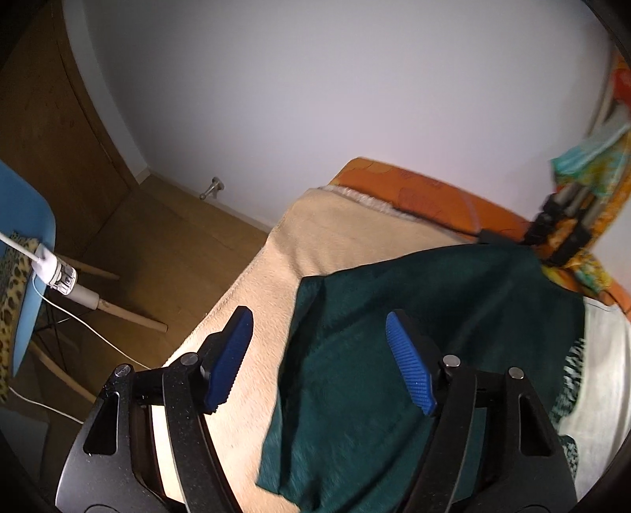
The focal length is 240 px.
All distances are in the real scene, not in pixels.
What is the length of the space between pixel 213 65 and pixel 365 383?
0.532 metres

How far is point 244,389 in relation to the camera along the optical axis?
158 millimetres

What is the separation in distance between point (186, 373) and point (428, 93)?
318mm

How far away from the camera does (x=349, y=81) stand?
0.259m

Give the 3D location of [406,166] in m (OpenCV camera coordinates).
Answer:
(0.127, -0.120, 0.316)

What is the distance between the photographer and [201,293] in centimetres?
66.5

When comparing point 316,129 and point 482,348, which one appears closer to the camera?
point 482,348

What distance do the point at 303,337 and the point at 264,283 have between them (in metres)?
0.067

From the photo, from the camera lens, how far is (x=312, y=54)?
0.248 metres

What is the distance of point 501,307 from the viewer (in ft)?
0.491

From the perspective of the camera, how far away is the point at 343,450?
11.5cm

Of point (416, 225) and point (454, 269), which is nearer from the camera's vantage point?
point (454, 269)

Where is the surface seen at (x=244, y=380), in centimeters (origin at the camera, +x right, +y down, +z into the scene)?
(-5.5, 9.8, 16.1)

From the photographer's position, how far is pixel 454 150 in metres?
0.253

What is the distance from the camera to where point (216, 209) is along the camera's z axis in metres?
0.831

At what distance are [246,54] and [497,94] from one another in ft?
1.193

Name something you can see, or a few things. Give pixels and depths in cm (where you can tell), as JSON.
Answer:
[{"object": "green garment", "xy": [394, 374]}, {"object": "blanket", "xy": [275, 276], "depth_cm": 21.0}, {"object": "blue chair", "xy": [31, 209]}]

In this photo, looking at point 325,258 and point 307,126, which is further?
point 307,126
